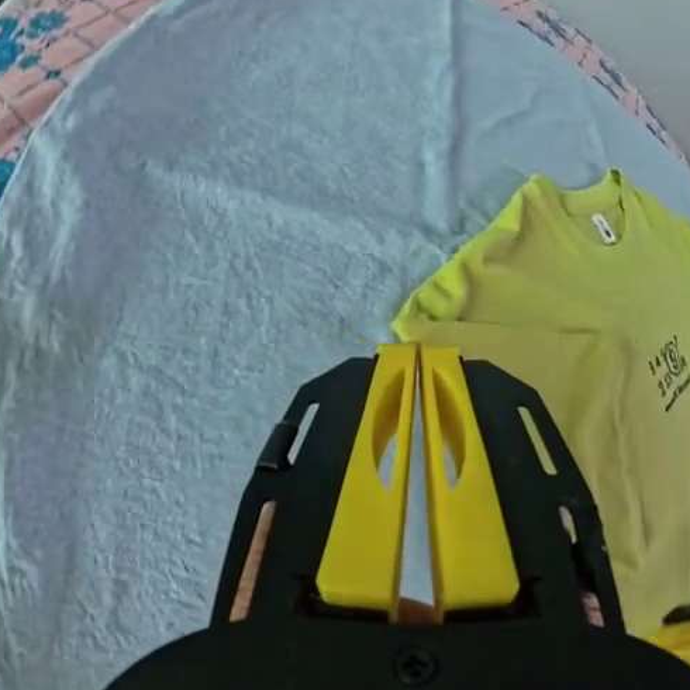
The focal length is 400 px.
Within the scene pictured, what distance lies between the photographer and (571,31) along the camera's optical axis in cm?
83.2

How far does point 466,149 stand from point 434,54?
0.19m

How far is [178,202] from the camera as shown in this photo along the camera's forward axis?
0.958 feet

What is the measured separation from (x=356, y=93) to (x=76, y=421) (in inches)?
16.23

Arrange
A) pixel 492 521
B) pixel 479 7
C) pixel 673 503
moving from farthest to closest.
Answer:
pixel 479 7
pixel 673 503
pixel 492 521

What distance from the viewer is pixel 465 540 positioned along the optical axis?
0.213 ft

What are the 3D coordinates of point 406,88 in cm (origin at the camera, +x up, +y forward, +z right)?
(32.0, 43.2, 6.5)

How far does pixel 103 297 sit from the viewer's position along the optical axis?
254 millimetres

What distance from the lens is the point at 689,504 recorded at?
1.378 ft

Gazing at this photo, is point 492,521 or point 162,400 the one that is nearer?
point 492,521

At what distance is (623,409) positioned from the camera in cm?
41.0

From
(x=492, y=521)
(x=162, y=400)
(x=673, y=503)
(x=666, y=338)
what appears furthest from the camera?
(x=666, y=338)

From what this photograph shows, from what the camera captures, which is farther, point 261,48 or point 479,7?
point 479,7

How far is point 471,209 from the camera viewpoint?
409mm

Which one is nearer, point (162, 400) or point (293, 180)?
point (162, 400)

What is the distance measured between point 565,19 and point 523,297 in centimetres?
119.0

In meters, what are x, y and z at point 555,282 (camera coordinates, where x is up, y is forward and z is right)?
(0.077, 0.422, 0.247)

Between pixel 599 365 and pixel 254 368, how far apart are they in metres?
0.38

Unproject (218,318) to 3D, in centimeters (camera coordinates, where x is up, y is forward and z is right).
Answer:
(1.9, 28.5, -9.2)

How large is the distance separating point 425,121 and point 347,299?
26.3 cm

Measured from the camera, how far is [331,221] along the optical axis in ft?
1.11

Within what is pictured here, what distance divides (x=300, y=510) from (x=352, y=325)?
0.25m

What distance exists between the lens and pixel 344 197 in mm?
351
